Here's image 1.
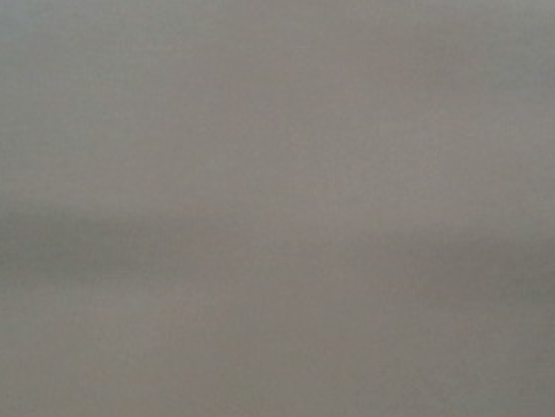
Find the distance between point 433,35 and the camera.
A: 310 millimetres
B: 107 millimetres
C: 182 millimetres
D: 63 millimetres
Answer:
A: 310 millimetres
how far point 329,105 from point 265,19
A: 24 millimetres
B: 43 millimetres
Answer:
B: 43 millimetres
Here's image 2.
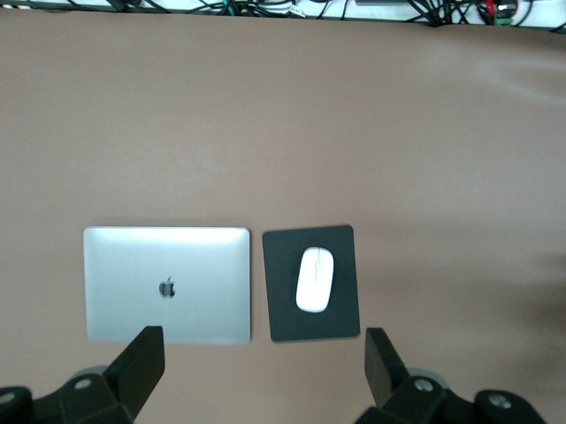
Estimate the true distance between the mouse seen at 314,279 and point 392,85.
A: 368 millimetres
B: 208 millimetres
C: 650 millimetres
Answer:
A: 368 millimetres
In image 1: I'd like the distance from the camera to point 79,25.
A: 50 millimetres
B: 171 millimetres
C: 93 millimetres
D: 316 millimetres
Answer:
D: 316 millimetres
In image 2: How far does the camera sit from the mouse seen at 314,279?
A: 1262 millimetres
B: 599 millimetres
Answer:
B: 599 millimetres
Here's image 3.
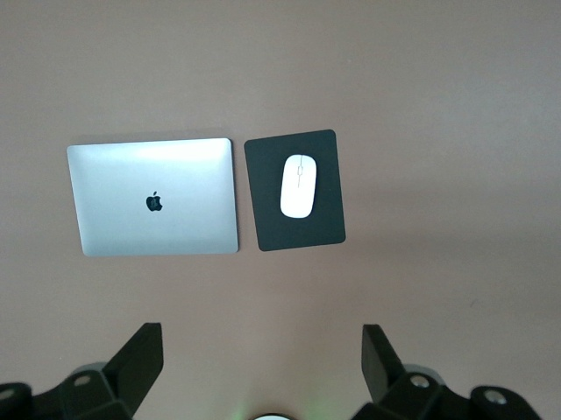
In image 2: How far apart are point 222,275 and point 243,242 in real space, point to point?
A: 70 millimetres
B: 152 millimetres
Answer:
A: 70 millimetres
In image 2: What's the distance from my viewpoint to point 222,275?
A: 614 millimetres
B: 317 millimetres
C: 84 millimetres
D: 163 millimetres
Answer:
A: 614 millimetres
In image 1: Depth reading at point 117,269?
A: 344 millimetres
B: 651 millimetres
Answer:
A: 344 millimetres
